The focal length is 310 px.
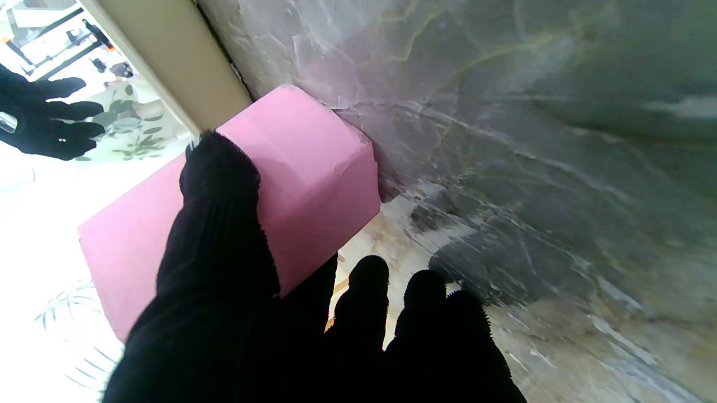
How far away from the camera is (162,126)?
970 millimetres

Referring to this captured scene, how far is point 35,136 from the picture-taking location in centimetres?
30.0

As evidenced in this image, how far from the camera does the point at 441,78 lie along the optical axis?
7.0 centimetres

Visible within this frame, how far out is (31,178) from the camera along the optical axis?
832 mm

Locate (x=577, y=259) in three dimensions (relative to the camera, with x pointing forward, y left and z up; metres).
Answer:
(0.077, -0.058, -0.014)

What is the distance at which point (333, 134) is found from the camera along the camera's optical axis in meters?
0.11

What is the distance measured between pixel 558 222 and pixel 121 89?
1.30m

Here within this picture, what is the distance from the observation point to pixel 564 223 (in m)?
0.07

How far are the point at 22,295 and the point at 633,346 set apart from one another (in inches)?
35.93

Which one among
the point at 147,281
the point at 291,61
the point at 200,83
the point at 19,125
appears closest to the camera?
the point at 147,281

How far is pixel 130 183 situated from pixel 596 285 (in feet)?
3.20

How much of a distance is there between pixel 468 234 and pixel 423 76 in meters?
0.06

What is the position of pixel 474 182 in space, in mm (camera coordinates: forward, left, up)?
(88, -36, 7)

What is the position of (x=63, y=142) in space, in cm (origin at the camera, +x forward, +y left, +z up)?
(32.3, 30.8, 6.8)

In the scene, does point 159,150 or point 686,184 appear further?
point 159,150

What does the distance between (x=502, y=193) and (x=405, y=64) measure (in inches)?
1.66

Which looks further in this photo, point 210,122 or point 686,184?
point 210,122

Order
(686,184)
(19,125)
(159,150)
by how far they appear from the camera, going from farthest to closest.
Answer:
(159,150) → (19,125) → (686,184)

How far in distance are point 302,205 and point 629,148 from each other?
0.08m

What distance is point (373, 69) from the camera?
0.287 ft

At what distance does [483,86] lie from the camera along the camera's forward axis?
64 mm

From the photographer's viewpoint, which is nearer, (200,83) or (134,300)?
(134,300)

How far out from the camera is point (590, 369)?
0.362 ft
